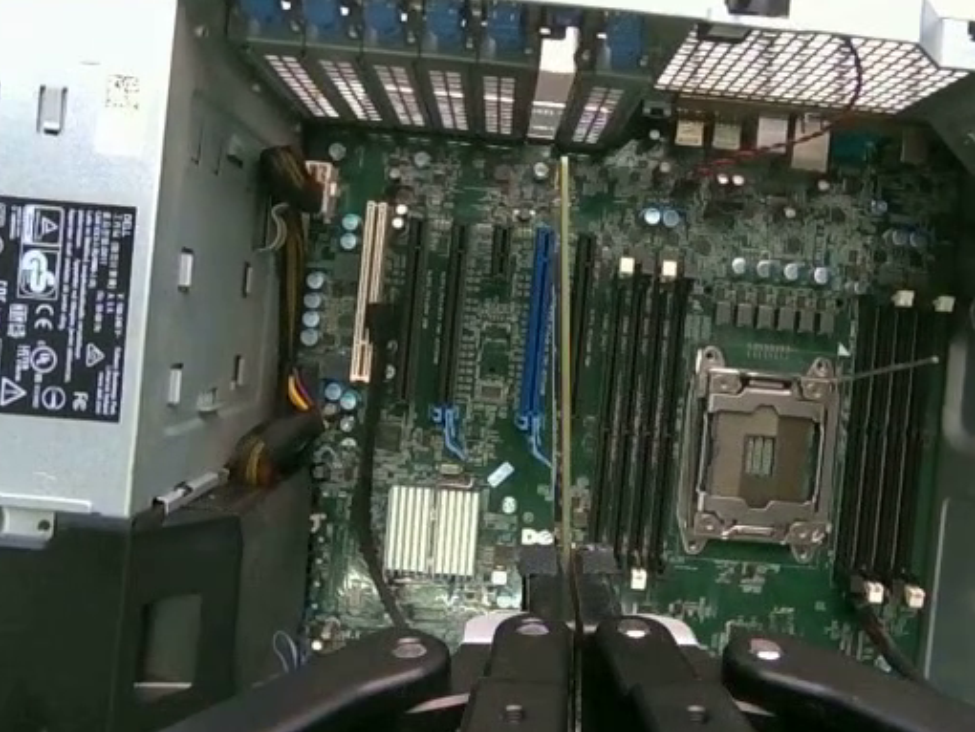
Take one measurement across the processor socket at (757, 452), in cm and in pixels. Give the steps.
Real size ≈ 8.2 cm
Endpoints: (752, 540), (763, 374)
Apparent size = √((763 - 752)² + (540 - 374)²) = 166 px
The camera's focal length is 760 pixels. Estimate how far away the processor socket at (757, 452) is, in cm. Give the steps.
Depth = focal length · real size / apparent size = 760 · 8.2 / 166 = 37.5 cm
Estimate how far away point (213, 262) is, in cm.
27.4
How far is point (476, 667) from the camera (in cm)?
10.5
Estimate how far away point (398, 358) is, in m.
0.361
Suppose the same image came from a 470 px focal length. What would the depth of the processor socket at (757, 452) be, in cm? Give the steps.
Depth = focal length · real size / apparent size = 470 · 8.2 / 166 = 23.2 cm
